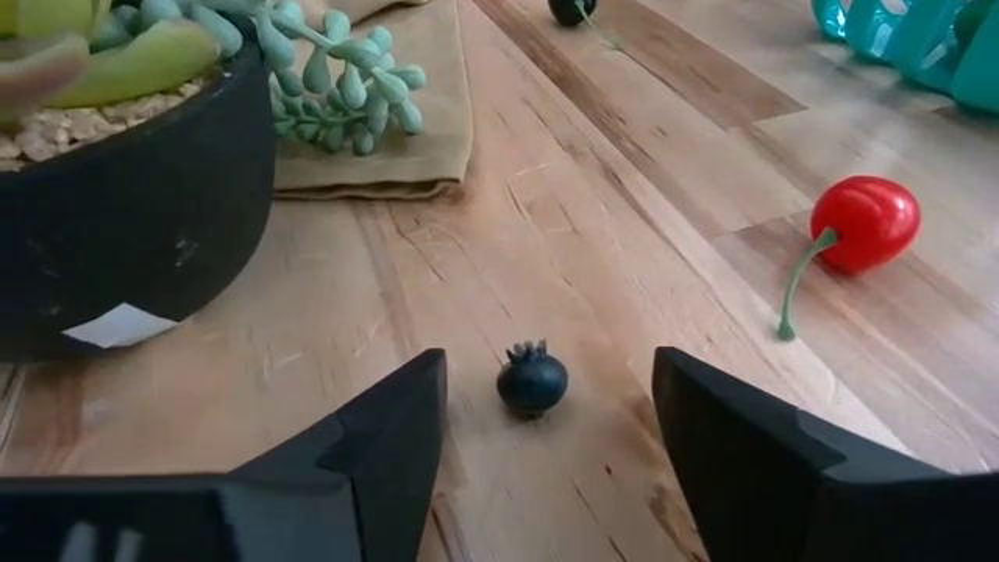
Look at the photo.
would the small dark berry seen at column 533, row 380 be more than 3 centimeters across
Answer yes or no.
no
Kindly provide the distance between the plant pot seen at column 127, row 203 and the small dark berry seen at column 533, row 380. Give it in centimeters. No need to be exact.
8 centimeters
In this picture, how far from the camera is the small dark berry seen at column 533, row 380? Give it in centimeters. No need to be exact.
11 centimeters
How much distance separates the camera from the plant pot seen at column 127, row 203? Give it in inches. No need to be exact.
3 inches
